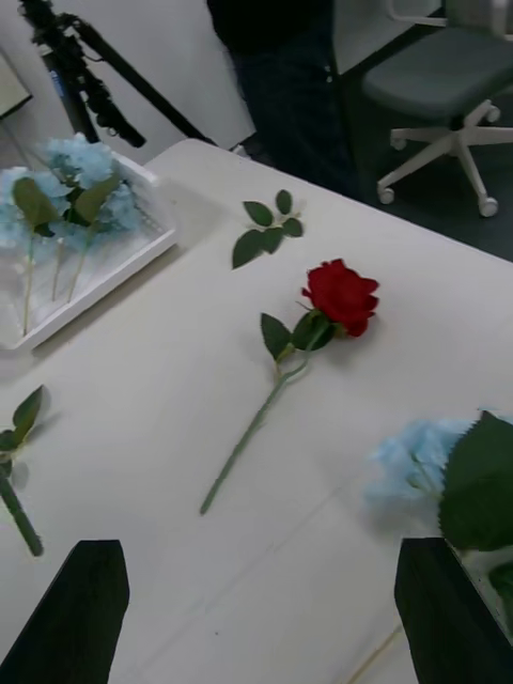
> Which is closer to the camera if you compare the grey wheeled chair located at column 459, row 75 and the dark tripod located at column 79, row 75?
the dark tripod
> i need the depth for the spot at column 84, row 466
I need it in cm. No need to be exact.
roughly 51 centimetres
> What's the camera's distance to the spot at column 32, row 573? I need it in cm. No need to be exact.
roughly 44 centimetres
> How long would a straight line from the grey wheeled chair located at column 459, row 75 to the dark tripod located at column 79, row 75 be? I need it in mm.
roughly 1093 millimetres
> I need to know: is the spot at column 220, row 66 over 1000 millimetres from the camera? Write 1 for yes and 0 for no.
1
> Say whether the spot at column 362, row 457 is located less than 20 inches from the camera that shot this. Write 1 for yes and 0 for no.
1
